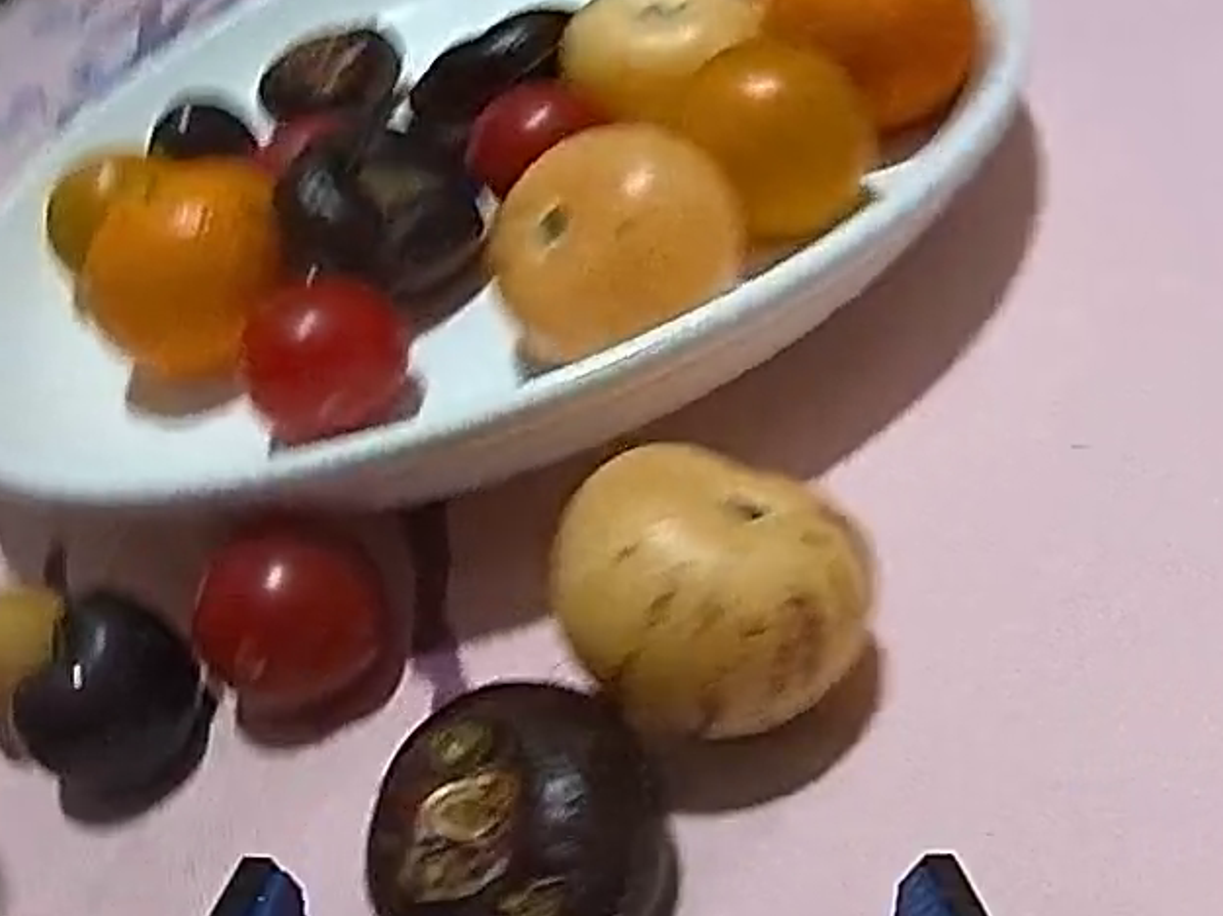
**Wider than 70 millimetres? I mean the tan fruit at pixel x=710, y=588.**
no

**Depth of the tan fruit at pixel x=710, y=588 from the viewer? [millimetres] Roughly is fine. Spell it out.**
one hundred thirty-eight millimetres

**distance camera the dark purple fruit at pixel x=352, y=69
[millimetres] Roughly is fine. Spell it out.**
two hundred ninety-five millimetres

